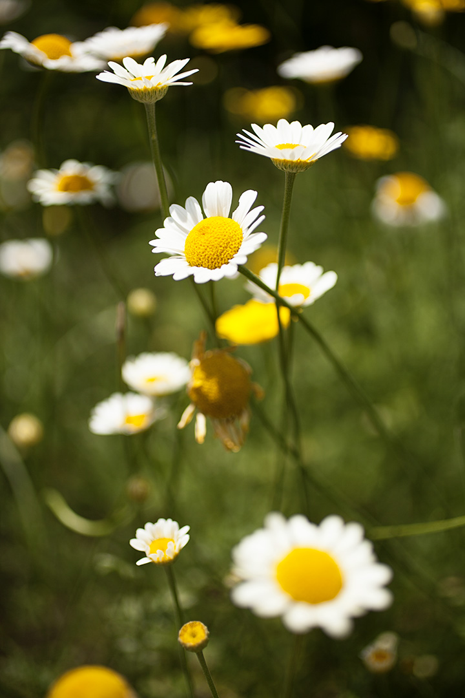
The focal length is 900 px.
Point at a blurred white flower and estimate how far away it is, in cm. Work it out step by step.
Position in the image: (73, 184)
Opposite edges: (27, 187), (115, 181)
Size in the image = sqrt((115 - 27)^2 + (187 - 181)^2) = 88 px
Actual size: about 3.1 cm
Distance from the camera = focal length * actual size / size in the image = 900 * 3.1 / 88 = 31.7 cm
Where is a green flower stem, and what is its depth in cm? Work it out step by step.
Position in the image: (157, 158)
Opposite edges: (148, 105), (166, 216)
Size in the image = sqrt((166 - 148)^2 + (216 - 105)^2) = 112 px
Actual size: about 2.8 cm
Distance from the camera = focal length * actual size / size in the image = 900 * 2.8 / 112 = 22.5 cm
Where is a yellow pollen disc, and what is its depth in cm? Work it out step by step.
Position in the image: (309, 576)
Opposite edges: (278, 565), (341, 585)
Size in the image = sqrt((341 - 278)^2 + (585 - 565)^2) = 66 px
Actual size: about 1.8 cm
Distance from the camera = focal length * actual size / size in the image = 900 * 1.8 / 66 = 24.5 cm
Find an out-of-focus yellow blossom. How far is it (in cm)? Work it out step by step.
Position in the image: (228, 36)
Opposite edges: (189, 38), (270, 35)
Size in the image = sqrt((270 - 189)^2 + (38 - 35)^2) = 81 px
Actual size: about 3.6 cm
Distance from the camera = focal length * actual size / size in the image = 900 * 3.6 / 81 = 40.0 cm
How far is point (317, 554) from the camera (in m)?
0.25
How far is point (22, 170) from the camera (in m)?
0.49
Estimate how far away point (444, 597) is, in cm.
31.0
